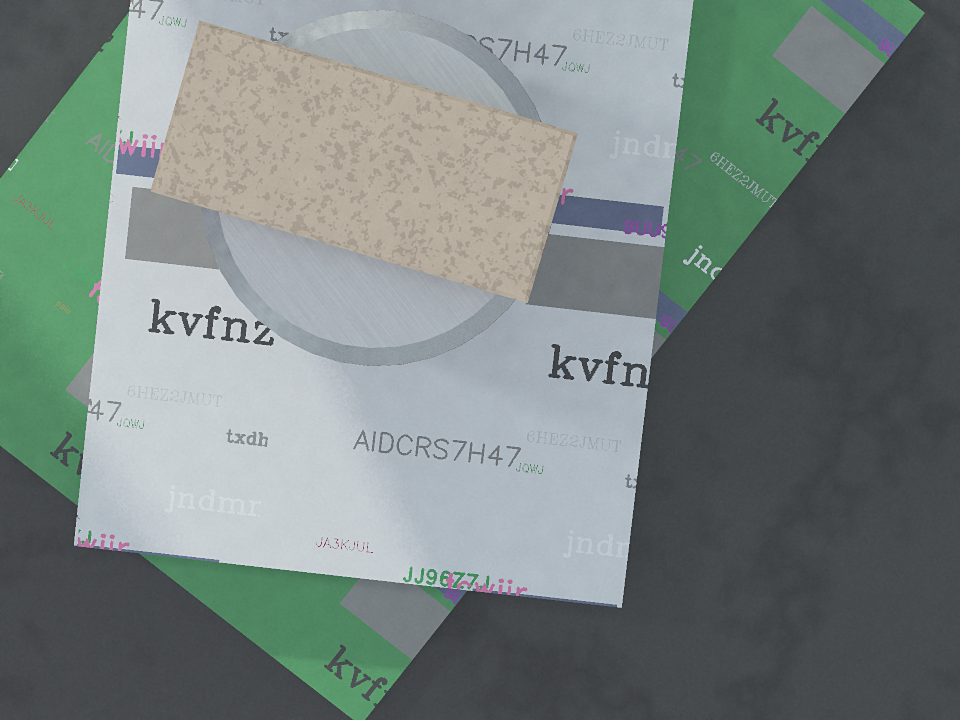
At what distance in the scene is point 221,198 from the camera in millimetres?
465

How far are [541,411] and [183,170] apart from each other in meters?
0.170

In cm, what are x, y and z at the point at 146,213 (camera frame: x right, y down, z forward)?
(-8.4, -3.7, 60.6)

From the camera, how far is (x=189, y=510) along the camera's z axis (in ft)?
2.004

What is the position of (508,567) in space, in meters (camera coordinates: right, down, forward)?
(0.007, 0.053, 0.612)

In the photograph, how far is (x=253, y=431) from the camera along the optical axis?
0.610m

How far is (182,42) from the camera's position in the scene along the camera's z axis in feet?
1.980

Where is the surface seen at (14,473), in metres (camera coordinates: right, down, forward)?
(-0.123, 0.030, 0.634)

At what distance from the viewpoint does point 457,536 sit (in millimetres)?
611

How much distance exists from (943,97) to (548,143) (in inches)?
7.79

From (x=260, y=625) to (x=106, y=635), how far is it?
43mm

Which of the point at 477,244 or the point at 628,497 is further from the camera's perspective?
the point at 628,497

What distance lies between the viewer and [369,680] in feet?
2.057

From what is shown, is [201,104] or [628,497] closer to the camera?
[201,104]

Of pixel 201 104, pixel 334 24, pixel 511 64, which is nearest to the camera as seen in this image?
pixel 201 104

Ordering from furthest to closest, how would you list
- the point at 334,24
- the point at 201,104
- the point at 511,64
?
the point at 511,64 → the point at 334,24 → the point at 201,104

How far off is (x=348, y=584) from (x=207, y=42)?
0.665 ft

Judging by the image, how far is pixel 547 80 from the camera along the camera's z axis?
0.604 metres

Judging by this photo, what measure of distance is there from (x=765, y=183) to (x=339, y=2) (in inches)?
4.67

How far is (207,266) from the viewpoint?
60.7 cm

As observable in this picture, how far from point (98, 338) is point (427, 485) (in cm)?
9.1

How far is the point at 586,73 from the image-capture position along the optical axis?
1.981 ft
